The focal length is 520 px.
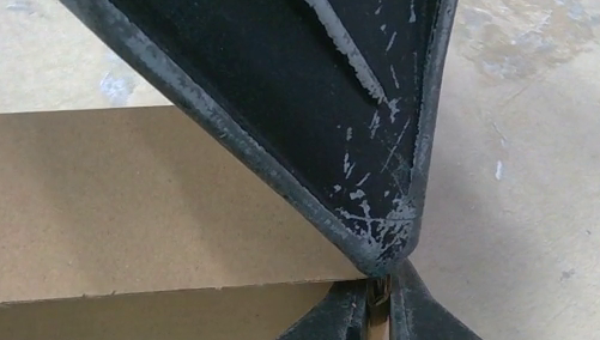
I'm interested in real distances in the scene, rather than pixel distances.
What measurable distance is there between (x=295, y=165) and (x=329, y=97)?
1.2cm

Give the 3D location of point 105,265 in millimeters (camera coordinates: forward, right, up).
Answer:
(113, -39, -20)

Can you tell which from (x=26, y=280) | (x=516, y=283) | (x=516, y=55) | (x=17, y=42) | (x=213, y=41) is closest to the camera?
(x=213, y=41)

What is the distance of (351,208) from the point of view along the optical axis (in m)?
0.09

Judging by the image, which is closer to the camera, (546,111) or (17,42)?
(546,111)

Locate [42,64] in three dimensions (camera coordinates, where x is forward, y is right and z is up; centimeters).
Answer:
(26.9, -11.9, 4.9)

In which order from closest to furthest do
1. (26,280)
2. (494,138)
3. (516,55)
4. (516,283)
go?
(26,280) → (516,283) → (494,138) → (516,55)

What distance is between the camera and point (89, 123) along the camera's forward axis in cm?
13.3

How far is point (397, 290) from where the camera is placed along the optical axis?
0.11 m

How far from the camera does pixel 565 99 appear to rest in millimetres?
234

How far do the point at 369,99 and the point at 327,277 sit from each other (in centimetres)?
4.2

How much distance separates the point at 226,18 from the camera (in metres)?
0.08

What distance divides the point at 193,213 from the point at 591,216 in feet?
0.56

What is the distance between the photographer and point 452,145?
227 millimetres

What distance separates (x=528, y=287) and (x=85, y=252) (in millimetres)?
158

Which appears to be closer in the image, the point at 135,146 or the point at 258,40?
the point at 258,40

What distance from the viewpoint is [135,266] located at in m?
0.11

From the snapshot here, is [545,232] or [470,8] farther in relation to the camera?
[470,8]

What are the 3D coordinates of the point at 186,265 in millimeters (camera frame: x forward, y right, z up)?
(113, -23, -20)

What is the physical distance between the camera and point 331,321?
93mm

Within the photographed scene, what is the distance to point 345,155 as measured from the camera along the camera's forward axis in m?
0.09

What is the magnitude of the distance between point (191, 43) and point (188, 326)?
0.470ft

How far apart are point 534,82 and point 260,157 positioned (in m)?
0.20
